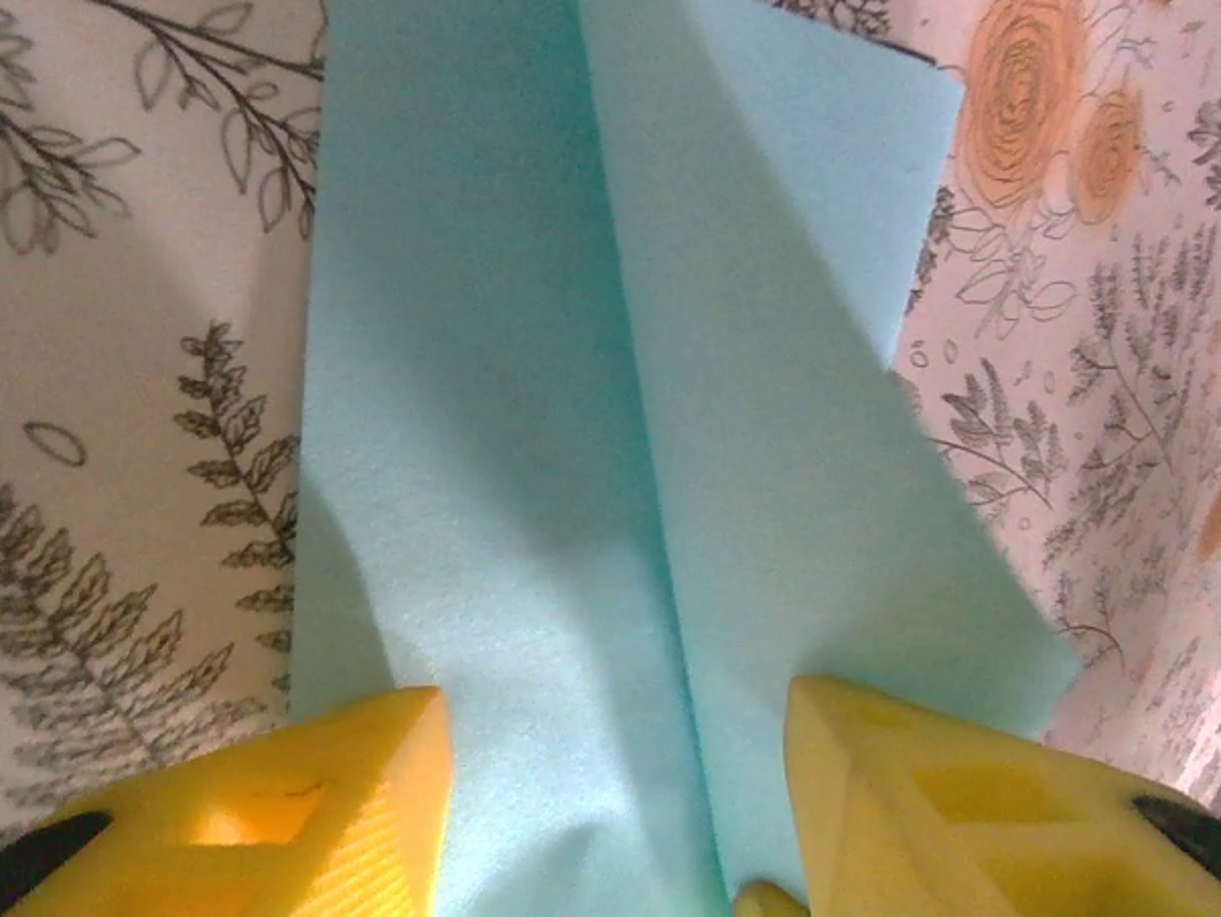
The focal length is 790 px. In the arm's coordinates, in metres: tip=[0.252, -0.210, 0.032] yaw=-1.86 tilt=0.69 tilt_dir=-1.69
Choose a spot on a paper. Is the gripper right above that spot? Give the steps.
Paper: at (556, 390)
Spot straight below the gripper: (540, 658)
Offset right in the picture ≈ 0.004 m
Offset up in the picture ≈ 0.037 m
Picture right, in the arm's axes = (cos(yaw), sin(yaw)) = (cos(-1.86), sin(-1.86)) = (-0.285, -0.958)
Picture up, in the arm's axes = (-sin(yaw), cos(yaw)) = (0.958, -0.285)
Move = offset right × picture right + offset up × picture up = 0.004 × (-0.285, -0.958) + 0.037 × (0.958, -0.285) = (0.034, -0.014) m
Target = tip + move = (0.252, -0.210) + (0.034, -0.014) = (0.286, -0.224) m
Length of the move = √(0.034² + (-0.014)²) = 0.037 m
Lined up (within 0.02 m)? 0.037 ≥ 0.02, so no
